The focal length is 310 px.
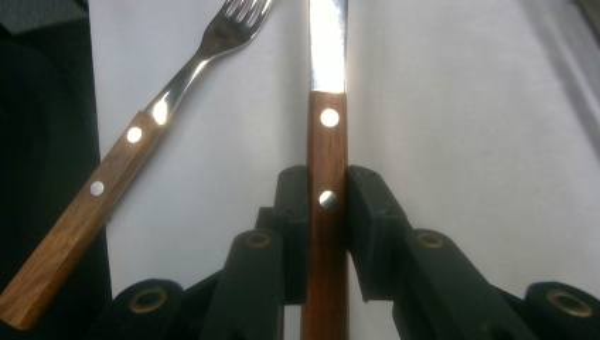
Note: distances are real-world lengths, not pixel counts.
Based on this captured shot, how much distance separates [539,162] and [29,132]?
0.27 meters

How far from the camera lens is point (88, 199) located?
12.9 centimetres

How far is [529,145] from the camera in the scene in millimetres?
137

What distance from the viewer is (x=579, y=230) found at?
128mm

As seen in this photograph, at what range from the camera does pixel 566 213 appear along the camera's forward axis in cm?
13.0

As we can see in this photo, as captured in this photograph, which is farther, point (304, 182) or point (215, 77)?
point (215, 77)

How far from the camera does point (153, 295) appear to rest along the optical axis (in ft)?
0.18

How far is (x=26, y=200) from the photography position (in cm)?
16.1

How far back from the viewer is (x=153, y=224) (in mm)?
133

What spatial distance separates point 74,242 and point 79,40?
0.767ft

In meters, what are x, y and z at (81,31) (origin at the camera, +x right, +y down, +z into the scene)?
(-0.206, -0.130, 0.288)

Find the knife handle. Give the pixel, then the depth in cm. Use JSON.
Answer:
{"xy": [326, 191], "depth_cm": 8.9}

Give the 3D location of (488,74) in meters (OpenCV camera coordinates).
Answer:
(0.090, -0.045, 0.145)

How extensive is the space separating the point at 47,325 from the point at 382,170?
17.4 centimetres

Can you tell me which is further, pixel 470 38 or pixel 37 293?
pixel 470 38

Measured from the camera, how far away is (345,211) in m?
0.09

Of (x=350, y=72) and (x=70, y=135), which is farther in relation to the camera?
(x=70, y=135)

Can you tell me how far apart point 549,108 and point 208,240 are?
16.5 cm
